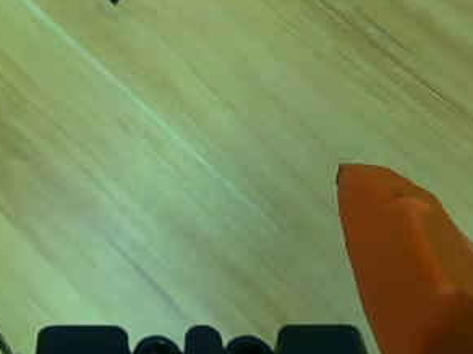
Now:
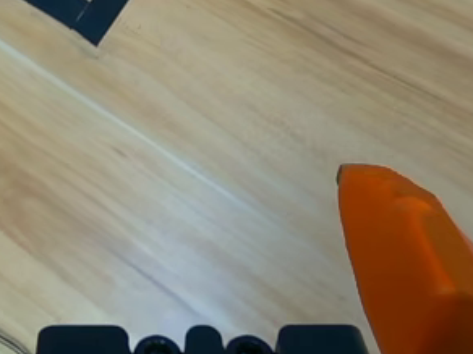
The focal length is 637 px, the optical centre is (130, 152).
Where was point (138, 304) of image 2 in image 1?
[119, 292]
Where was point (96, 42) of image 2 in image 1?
[115, 0]
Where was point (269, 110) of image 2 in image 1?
[295, 106]
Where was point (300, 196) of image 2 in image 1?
[313, 205]
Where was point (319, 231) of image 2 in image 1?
[327, 246]
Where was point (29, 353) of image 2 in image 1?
out of view
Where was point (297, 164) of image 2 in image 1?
[315, 169]
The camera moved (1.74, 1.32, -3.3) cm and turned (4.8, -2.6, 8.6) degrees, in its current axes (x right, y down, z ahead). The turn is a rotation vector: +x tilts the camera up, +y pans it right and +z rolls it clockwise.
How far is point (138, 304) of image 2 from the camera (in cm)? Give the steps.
Match in image 1: (119, 292)
Lens distortion: small
Without the rotation = (119, 292) rotated by (-4.8, 2.6, -8.6) degrees = (174, 347)
Disparity in y = 347 − 304 = 43 px
Pixels from centre = 347 − 152 = 195 px
Depth = (focal length × move down − pixels from centre × move ahead) ÷ disparity = (637 × 1.32 − 195 × (-3.3)) ÷ 43 = (840.84 − (-643.5)) ÷ 43 = 1484.34 ÷ 43 = 34.5 cm
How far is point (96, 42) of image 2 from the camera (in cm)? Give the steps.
Match in image 1: (115, 0)
Lens distortion: small
Without the rotation = (115, 0) rotated by (-4.8, 2.6, -8.6) degrees = (126, 57)
Disparity in x = 126 − 96 = 30 px
Pixels from centre = 126 − 130 = -4 px
Depth = (focal length × move right − pixels from centre × move ahead) ÷ disparity = (637 × 1.74 − (-4) × (-3.3)) ÷ 30 = (1108.38 − 13.2) ÷ 30 = 1095.18 ÷ 30 = 36.5 cm
